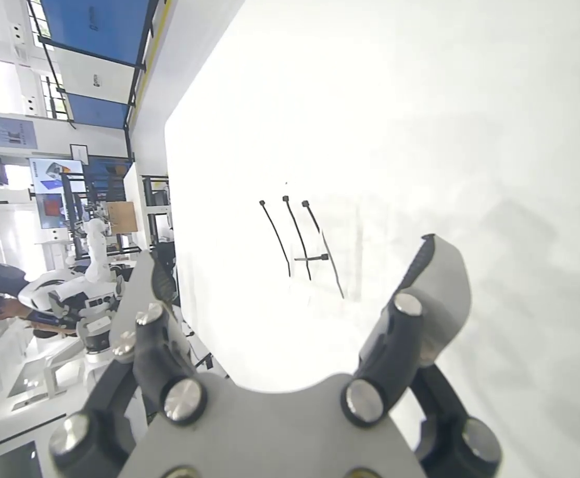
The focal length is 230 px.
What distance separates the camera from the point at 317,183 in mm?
226

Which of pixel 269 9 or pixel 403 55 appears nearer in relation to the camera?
pixel 403 55

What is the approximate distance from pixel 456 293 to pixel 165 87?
10.940ft

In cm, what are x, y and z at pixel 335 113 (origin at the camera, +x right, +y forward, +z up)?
(3.9, 19.6, 10.9)

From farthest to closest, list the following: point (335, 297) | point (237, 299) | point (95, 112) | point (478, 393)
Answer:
point (95, 112) → point (237, 299) → point (335, 297) → point (478, 393)

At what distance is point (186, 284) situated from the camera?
0.703m

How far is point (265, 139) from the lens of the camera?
0.284 m

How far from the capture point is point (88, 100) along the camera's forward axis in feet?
11.212

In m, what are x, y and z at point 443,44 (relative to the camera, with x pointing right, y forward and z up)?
(0.089, 0.129, 0.112)

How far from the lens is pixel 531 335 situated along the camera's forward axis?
0.385 feet

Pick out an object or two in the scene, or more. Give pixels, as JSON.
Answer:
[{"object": "zip ties", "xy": [300, 237]}]

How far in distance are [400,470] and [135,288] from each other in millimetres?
105

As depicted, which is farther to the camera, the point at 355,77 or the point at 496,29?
the point at 355,77

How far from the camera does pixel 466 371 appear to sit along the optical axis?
0.143 metres

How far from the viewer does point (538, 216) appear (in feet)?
0.359

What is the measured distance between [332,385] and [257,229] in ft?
0.923

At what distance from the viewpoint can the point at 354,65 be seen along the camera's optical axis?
0.175 m

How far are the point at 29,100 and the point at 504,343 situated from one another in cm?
570.2
